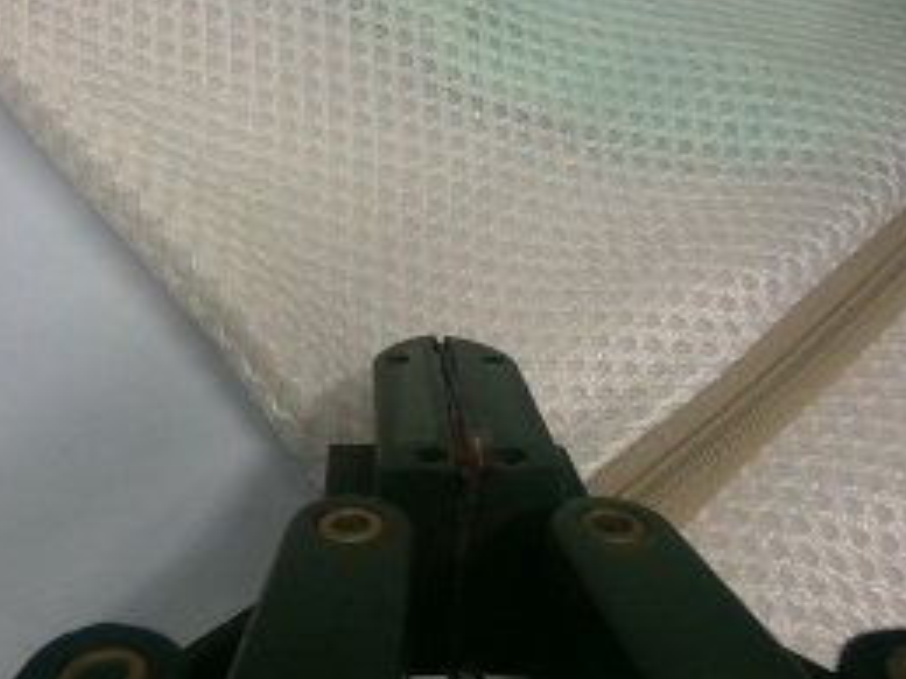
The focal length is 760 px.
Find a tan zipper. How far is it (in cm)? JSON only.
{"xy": [673, 470], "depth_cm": 10.1}
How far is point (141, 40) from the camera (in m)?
0.133
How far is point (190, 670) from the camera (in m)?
0.061
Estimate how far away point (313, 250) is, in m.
0.126
